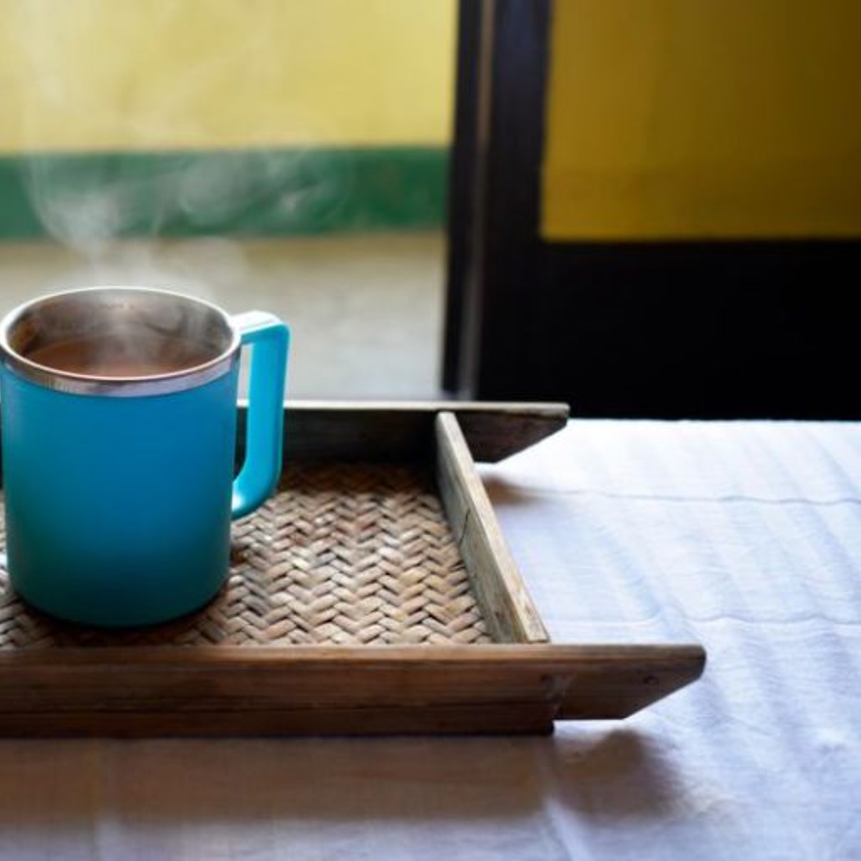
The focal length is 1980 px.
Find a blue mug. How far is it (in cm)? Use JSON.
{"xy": [132, 449], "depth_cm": 65.4}
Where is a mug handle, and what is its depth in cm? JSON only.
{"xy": [263, 409], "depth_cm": 72.1}
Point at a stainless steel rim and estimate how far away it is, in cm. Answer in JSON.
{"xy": [115, 382], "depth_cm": 64.4}
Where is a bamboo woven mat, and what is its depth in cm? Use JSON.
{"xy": [269, 591], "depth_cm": 71.2}
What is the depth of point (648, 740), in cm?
65.2
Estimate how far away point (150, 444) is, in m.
0.655
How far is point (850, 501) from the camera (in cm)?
79.5
